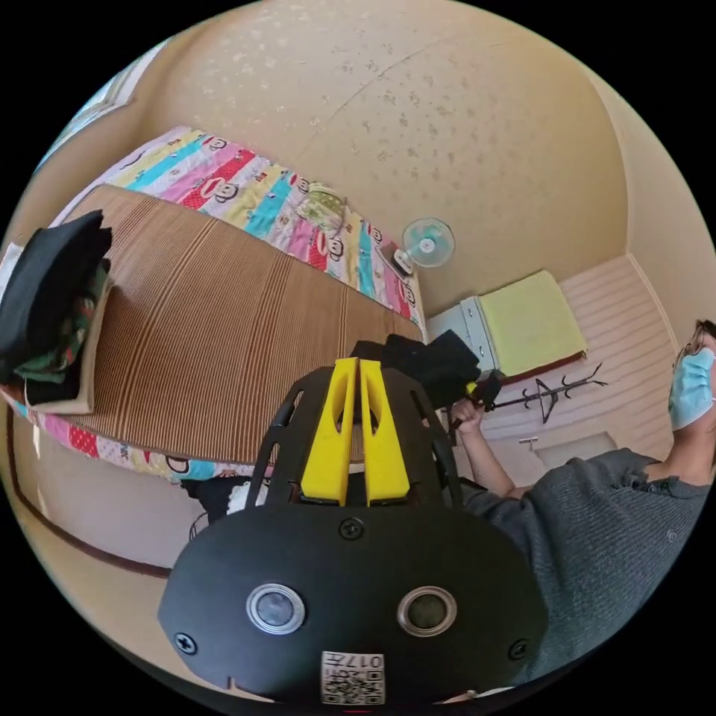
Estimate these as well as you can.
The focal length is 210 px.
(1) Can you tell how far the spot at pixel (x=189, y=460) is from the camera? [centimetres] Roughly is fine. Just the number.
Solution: 50
